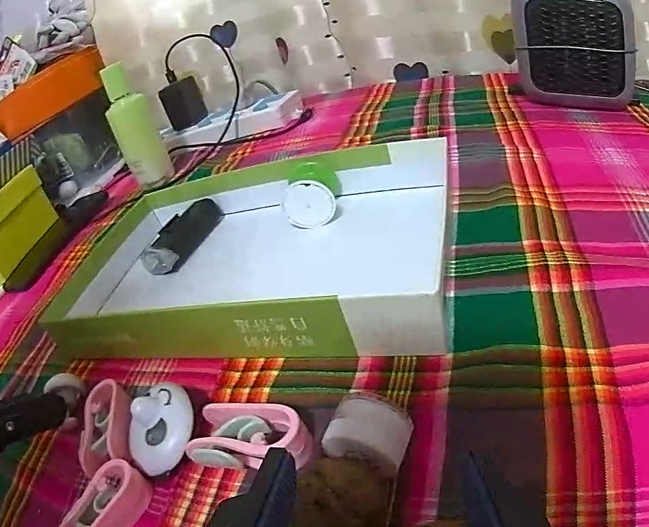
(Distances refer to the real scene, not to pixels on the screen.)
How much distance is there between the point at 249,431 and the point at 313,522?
50mm

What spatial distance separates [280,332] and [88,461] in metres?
0.109

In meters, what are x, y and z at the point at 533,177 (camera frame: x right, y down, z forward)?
(0.135, -0.062, 0.266)

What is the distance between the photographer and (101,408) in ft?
0.622

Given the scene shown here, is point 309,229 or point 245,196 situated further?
point 245,196

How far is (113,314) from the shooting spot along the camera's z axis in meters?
0.207

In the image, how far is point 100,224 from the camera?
0.440m

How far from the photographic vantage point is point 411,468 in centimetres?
13.5

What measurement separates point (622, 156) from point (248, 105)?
0.427 metres

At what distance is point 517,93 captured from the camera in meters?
0.421

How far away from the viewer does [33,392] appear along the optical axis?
0.802ft

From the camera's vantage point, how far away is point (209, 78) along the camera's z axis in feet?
2.141

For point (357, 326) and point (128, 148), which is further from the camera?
point (128, 148)

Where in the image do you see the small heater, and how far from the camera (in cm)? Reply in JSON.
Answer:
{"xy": [577, 50], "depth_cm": 32.2}

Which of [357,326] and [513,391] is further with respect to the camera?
[357,326]

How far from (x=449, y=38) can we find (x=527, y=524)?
0.596 metres

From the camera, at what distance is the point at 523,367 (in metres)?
0.154

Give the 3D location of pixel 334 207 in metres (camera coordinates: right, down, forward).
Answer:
(0.005, -0.035, 0.270)
